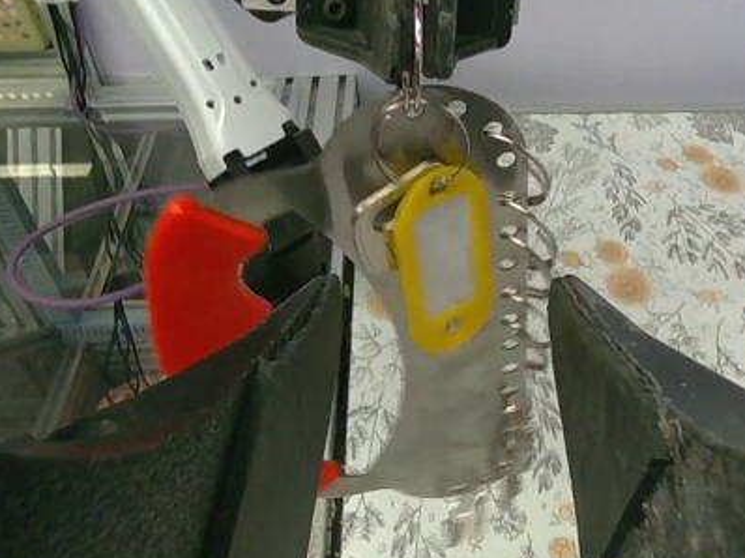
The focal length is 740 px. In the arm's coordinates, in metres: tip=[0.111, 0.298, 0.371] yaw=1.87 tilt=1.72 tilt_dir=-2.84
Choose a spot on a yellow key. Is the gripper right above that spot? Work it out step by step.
Yellow key: at (440, 246)
Where the gripper would land: (446, 290)
Offset right in the image ~ -0.001 m
Offset up in the image ~ -0.001 m
Image right, in the arm's axes = (cos(yaw), sin(yaw)) = (cos(1.87), sin(1.87)) = (-0.295, 0.956)
Image up, in the arm's axes = (-sin(yaw), cos(yaw)) = (-0.956, -0.295)
Move = offset right * image right + offset up * image up = -0.001 * (-0.295, 0.956) + (-0.001) * (-0.956, -0.295) = (0.001, -0.001) m
Target = tip + move = (0.111, 0.298) + (0.001, -0.001) = (0.112, 0.297) m
Length of the move = sqrt(0.001**2 + (-0.001)**2) = 0.001 m
Lined up (within 0.02 m)? 0.001 < 0.02, so yes
